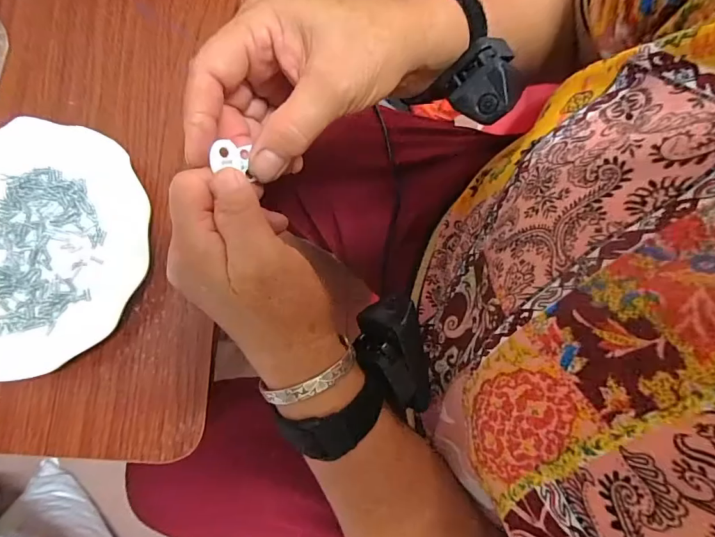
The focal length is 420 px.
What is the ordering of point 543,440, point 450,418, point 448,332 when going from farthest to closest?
point 448,332 > point 450,418 > point 543,440

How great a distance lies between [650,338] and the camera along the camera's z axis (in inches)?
6.72

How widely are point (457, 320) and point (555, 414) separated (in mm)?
106

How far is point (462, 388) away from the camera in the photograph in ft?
0.792

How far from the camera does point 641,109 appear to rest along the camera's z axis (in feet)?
0.659

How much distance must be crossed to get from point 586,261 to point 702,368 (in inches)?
2.19

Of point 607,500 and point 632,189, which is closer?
point 607,500

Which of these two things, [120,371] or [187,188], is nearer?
[187,188]

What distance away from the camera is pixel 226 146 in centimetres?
20.9

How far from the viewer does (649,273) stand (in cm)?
17.8

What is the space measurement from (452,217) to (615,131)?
12.6cm

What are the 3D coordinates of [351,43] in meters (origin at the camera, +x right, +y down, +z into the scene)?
(-0.003, -0.105, 0.199)

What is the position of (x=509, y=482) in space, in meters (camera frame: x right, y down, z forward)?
(0.067, 0.095, 0.195)

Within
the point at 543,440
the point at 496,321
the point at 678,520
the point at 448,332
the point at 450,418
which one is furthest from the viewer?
the point at 448,332

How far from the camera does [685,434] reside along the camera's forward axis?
0.151 m

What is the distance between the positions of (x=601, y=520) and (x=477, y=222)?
0.542ft

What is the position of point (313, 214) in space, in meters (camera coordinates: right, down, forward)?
(-0.050, -0.059, 0.459)

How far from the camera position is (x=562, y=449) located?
17.7 centimetres

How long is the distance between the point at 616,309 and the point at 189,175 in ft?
0.643

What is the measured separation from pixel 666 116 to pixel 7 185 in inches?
16.03

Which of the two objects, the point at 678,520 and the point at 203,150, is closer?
the point at 678,520

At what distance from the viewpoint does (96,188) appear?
0.300 meters

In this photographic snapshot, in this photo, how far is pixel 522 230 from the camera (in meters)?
0.225
